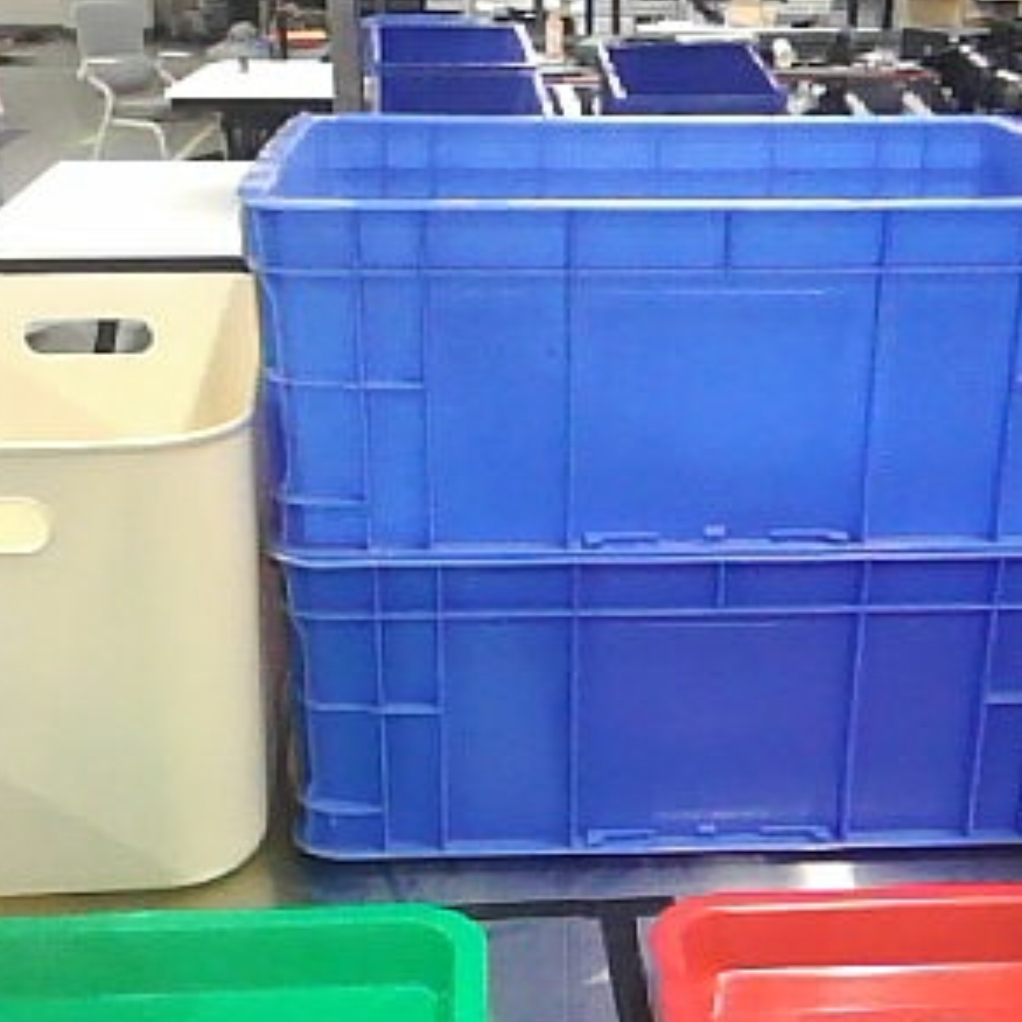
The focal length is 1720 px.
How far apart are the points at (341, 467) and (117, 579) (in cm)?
11.2
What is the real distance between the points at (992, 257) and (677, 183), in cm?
31.1
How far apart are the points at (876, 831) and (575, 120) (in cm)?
46.4
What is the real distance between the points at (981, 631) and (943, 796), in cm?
8.9
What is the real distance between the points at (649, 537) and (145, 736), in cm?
25.0
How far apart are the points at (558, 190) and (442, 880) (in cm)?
43.4
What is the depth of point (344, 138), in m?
1.01
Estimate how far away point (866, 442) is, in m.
0.79
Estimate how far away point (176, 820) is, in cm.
81.7
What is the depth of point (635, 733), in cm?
85.2
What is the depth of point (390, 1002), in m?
0.76
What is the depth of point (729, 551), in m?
0.81
